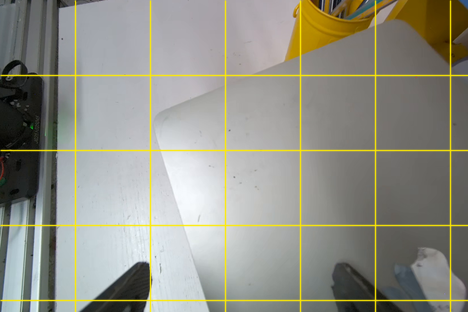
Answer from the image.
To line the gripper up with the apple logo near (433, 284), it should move 9.5cm right and 0.3cm down.
